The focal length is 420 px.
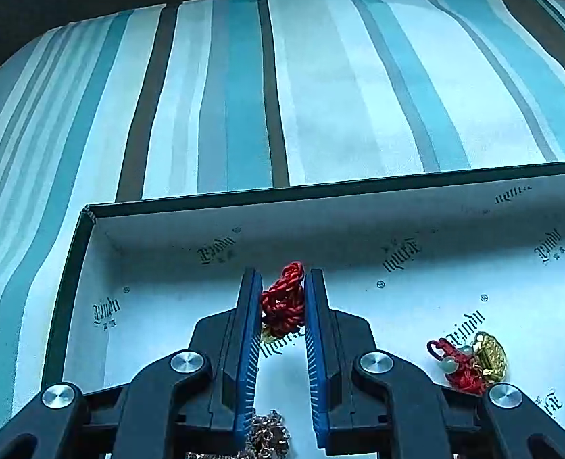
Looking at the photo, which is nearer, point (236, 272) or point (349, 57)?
point (236, 272)

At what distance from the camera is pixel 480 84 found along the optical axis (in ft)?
0.729

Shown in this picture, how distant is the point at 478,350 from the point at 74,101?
11.86 inches

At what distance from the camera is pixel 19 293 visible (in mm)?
177

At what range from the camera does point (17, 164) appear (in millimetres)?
245

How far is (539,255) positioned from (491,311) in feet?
0.124

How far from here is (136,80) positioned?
0.914 ft

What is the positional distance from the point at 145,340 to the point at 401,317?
0.333 feet

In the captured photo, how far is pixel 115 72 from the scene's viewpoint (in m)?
0.288

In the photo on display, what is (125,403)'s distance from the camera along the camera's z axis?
0.068m

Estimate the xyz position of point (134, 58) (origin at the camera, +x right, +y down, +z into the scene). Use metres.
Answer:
(-0.118, -0.133, 0.295)

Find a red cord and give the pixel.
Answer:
[284,300]

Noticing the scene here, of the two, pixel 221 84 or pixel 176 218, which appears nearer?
pixel 176 218

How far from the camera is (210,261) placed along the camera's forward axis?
0.173m

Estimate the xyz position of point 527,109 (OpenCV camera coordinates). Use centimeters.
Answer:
(14.7, -6.8, 21.0)

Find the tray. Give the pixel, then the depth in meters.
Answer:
(176,211), 0.154 meters

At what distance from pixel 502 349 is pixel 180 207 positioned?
0.135 m

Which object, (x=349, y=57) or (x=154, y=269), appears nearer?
(x=154, y=269)

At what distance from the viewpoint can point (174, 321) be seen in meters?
0.162
